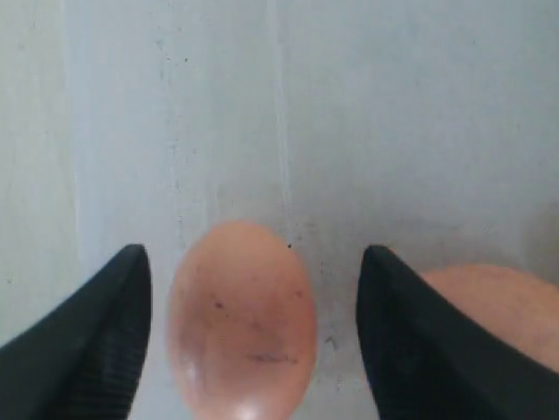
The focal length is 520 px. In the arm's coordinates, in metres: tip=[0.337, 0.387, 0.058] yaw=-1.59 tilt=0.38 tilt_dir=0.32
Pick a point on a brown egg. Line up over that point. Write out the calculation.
Brown egg: pixel (242, 323)
Where the gripper would land: (261, 272)
Gap right in the picture ~ -0.005 m
Gap up in the picture ~ -0.013 m
Picture right, in the arm's axes = (cos(yaw), sin(yaw)) = (cos(-1.59), sin(-1.59)) = (-0.019, -1.000)
Picture up, in the arm's axes = (-sin(yaw), cos(yaw)) = (1.000, -0.019)
Move = gap right * picture right + gap up * picture up = -0.005 * (-0.019, -1.000) + (-0.013) * (1.000, -0.019) = (-0.013, 0.005) m
Target = tip + move = (0.337, 0.387) + (-0.013, 0.005) = (0.324, 0.392) m
Distance to move = sqrt((-0.013)**2 + 0.005**2) = 0.014 m
Lined up before the move (within 0.02 m)? 0.014 < 0.02, so yes
